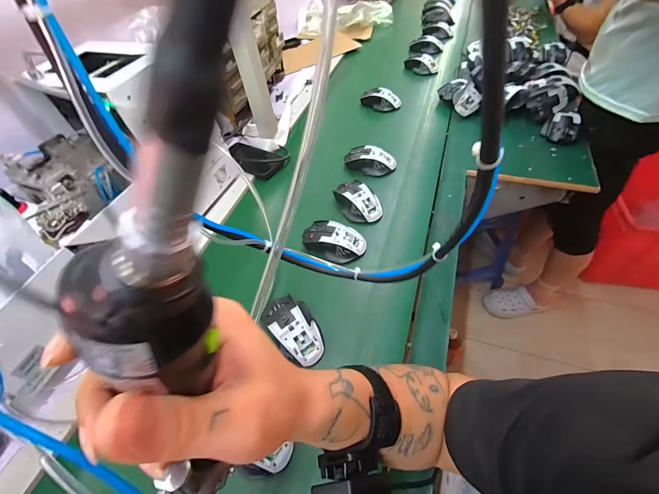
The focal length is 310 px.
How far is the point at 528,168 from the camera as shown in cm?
67.0

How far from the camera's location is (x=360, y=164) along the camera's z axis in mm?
706

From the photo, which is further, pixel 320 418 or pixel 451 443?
pixel 451 443

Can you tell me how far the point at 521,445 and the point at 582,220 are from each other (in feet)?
3.138

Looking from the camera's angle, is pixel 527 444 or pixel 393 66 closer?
pixel 527 444

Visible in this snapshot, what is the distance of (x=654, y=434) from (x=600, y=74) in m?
0.763

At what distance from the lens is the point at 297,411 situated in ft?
0.562

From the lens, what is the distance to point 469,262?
4.472ft

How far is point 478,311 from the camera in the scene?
1259 mm

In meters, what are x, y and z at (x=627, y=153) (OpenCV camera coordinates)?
(0.704, -0.221, 0.719)

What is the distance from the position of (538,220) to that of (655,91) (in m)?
0.645

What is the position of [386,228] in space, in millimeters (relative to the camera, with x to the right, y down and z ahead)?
(114, -36, 614)

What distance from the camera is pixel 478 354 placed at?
1.219 meters

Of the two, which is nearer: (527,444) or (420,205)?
(527,444)

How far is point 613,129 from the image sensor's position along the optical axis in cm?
71.8

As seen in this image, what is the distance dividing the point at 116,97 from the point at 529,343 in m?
1.458

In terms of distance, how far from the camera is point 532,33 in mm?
1045

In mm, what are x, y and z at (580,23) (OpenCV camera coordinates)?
(900, -801, 1088)

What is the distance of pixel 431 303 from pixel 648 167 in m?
1.626

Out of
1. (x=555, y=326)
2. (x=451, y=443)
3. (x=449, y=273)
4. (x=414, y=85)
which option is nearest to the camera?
(x=451, y=443)

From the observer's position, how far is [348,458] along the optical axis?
0.232 meters

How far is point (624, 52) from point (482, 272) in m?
0.928

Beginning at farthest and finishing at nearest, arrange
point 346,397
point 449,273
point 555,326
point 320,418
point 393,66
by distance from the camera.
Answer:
1. point 555,326
2. point 393,66
3. point 449,273
4. point 346,397
5. point 320,418
